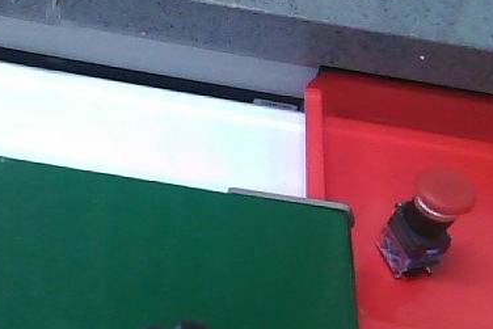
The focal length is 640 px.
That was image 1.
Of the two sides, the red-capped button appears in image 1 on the right.
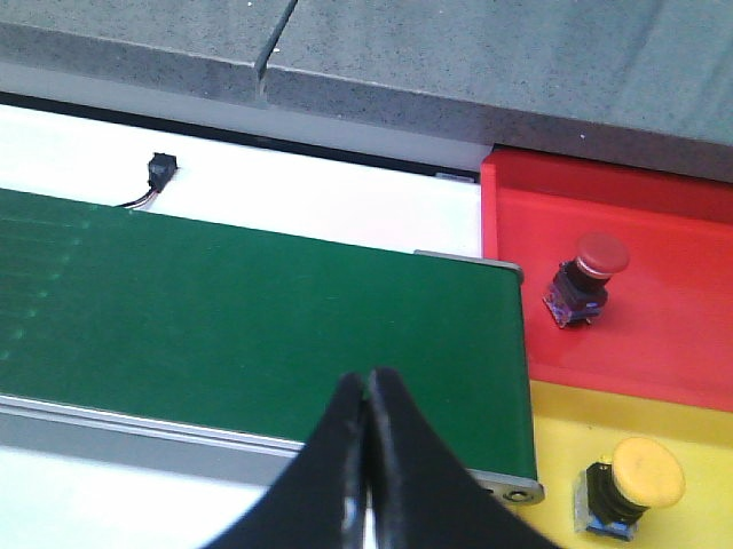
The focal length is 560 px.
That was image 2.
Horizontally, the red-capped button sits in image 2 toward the right.
